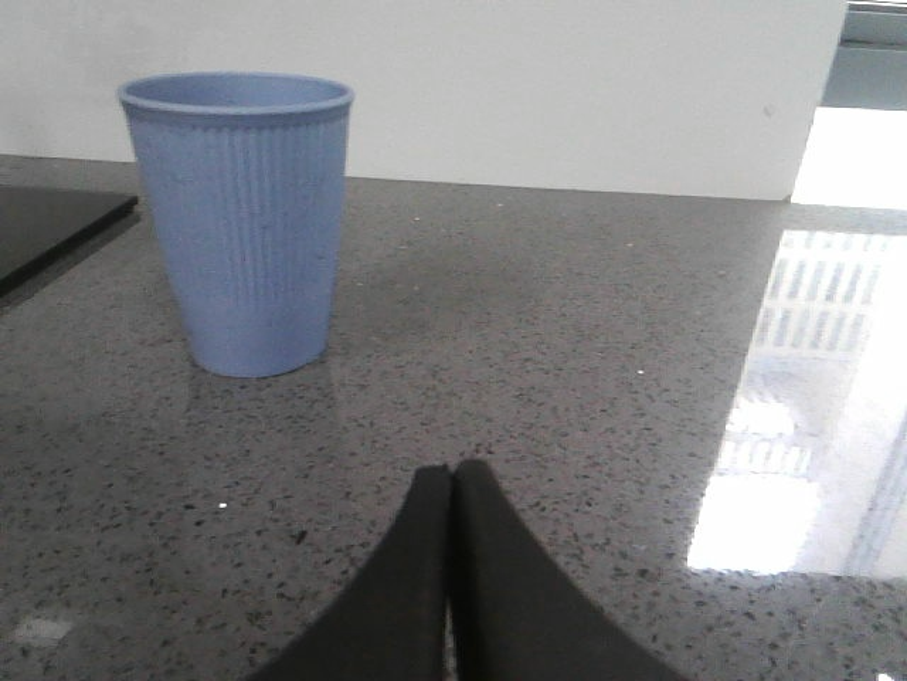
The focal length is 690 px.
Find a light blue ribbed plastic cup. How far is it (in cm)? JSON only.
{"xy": [241, 152], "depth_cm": 22.2}
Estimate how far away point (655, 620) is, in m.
0.185
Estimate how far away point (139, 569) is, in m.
0.193
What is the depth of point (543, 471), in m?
0.238
